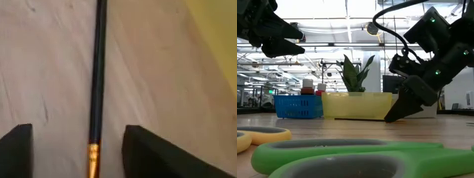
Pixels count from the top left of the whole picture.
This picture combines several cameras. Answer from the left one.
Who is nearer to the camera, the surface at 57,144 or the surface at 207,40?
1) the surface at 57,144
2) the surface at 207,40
1
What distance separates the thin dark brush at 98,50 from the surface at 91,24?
0.011 m
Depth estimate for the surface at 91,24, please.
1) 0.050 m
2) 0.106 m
2
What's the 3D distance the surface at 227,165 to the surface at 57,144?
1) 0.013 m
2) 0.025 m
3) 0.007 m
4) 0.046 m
4
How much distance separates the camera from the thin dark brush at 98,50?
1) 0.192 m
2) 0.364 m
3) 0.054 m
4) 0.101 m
4
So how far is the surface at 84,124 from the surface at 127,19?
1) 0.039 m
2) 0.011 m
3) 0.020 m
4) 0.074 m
1
